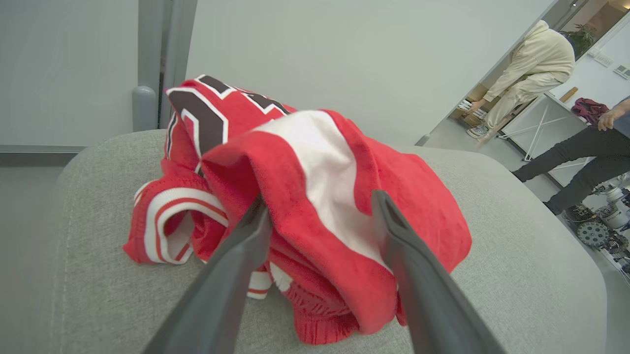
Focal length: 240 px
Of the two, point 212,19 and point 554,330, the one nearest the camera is point 554,330.
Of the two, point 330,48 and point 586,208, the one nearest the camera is point 330,48.
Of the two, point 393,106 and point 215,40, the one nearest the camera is point 215,40.
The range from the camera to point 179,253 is eighteen centimetres.
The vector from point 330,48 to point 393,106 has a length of thirty-six centimetres.
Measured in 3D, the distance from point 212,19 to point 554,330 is seventy-three centimetres.
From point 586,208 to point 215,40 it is three hundred twenty-six centimetres.
